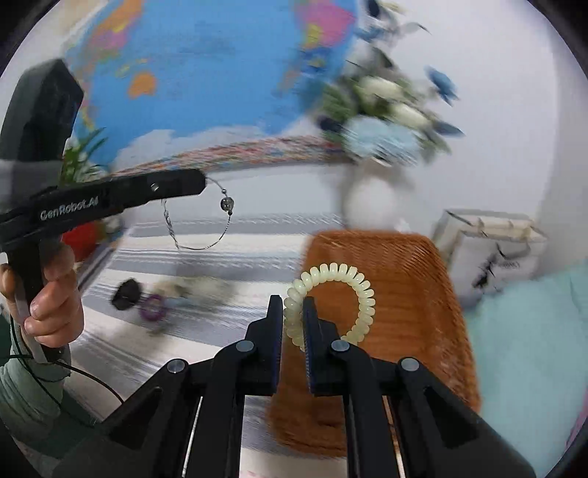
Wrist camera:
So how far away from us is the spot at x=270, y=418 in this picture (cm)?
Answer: The spot at x=270, y=418 sits about 14.3 cm away.
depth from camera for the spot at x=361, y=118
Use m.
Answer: That's 0.272 m.
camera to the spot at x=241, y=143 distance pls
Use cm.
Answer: Roughly 41.3 cm.
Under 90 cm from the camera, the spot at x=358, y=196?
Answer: yep
